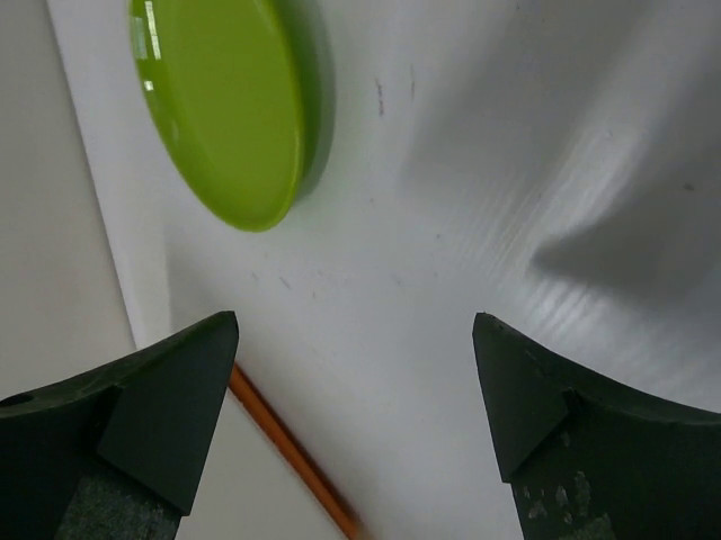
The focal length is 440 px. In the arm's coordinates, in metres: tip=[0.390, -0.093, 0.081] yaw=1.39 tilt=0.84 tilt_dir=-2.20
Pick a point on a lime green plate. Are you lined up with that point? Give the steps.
Lime green plate: pixel (216, 68)
Going straight down, the gripper lands at: (453, 264)
Gap right in the picture ≈ -0.152 m
Gap up in the picture ≈ 0.064 m
Picture right, in the arm's axes = (cos(yaw), sin(yaw)) = (cos(1.39), sin(1.39)) = (0.180, 0.984)
Picture up, in the arm's axes = (-sin(yaw), cos(yaw)) = (-0.984, 0.180)
Move = gap right * picture right + gap up * picture up = -0.152 * (0.180, 0.984) + 0.064 * (-0.984, 0.180) = (-0.090, -0.138) m
New position = tip + move = (0.390, -0.093) + (-0.090, -0.138) = (0.300, -0.231) m
Length of the move = sqrt((-0.090)^2 + (-0.138)^2) = 0.165 m
Lined up (within 0.02 m)? 0.165 >= 0.02, so no
